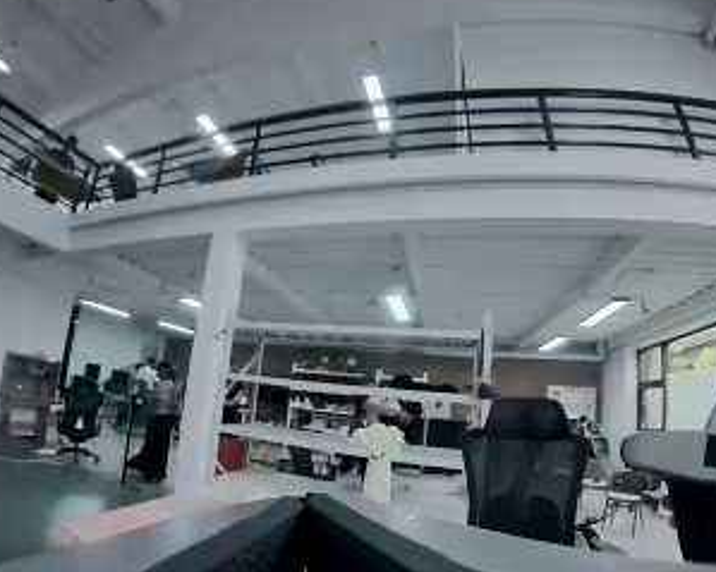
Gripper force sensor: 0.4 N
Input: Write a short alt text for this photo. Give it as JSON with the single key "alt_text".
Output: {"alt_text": "A bright indoor workspace with an upper balcony, white shelving, office chairs and people in the background"}
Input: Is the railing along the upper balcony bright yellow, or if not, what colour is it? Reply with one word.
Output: Black
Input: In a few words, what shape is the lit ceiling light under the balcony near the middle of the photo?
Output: A long, thin rectangle
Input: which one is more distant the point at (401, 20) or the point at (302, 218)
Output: The point at (401, 20), I'd say.
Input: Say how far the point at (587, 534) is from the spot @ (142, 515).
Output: They're about 2.30 m apart.
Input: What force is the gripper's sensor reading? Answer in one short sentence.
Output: The gripper force sensor reads 0.4 N.
